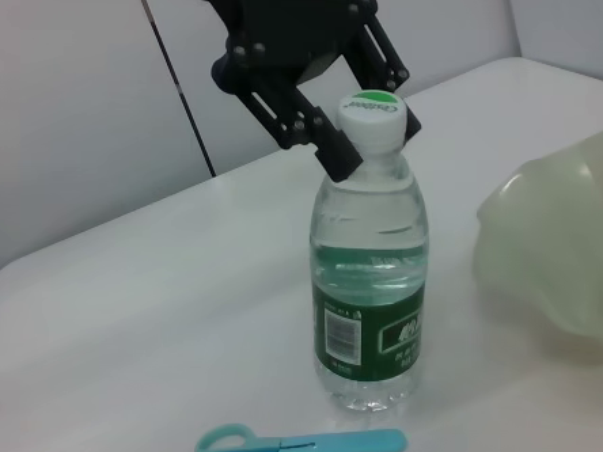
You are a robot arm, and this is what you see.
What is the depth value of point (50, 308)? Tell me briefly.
Relative to the camera, point (50, 308) sits at a depth of 70.5 centimetres.
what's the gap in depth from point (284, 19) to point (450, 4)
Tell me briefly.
With point (284, 19) set to zero depth, point (450, 4) sits at 50.4 centimetres.
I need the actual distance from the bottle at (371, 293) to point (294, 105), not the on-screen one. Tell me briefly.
Going straight from the bottle at (371, 293) to point (294, 105) covers 10.0 centimetres.
